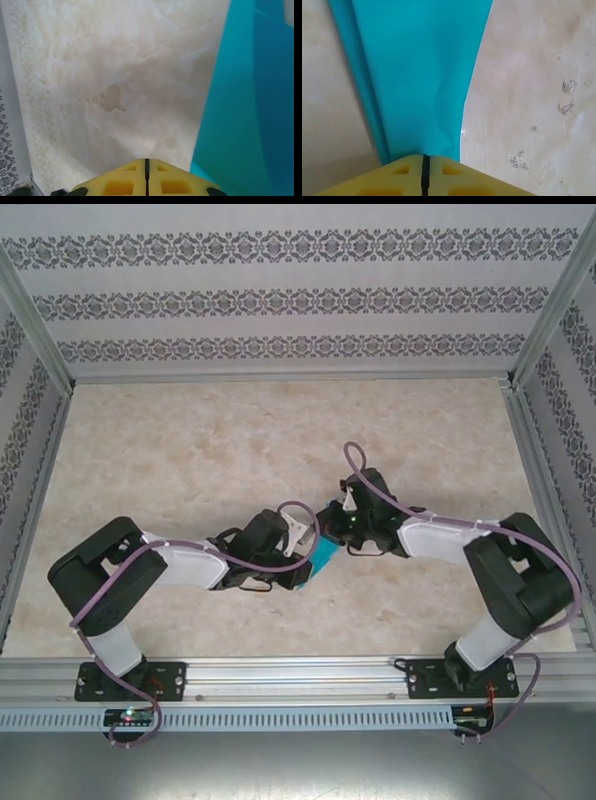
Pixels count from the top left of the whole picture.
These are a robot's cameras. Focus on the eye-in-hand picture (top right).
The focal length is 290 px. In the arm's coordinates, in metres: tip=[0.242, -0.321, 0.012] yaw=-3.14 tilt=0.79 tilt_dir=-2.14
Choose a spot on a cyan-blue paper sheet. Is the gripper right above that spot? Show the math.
Cyan-blue paper sheet: at (420, 20)
Spot straight below the gripper: (420, 169)
Offset right in the image: about -0.004 m
Offset up in the image: about 0.050 m
Image right, in the arm's axes = (cos(yaw), sin(yaw)) = (cos(-3.14), sin(-3.14)) = (-1.000, -0.002)
Image up, in the arm's axes = (-sin(yaw), cos(yaw)) = (0.002, -1.000)
Move = offset right * image right + offset up * image up = -0.004 * (-1.000, -0.002) + 0.050 * (0.002, -1.000) = (0.004, -0.050) m
New position = tip + move = (0.242, -0.321) + (0.004, -0.050) = (0.246, -0.371) m
Distance to move = sqrt(0.004^2 + (-0.050)^2) = 0.050 m
Lined up (within 0.02 m)? 0.050 >= 0.02, so no
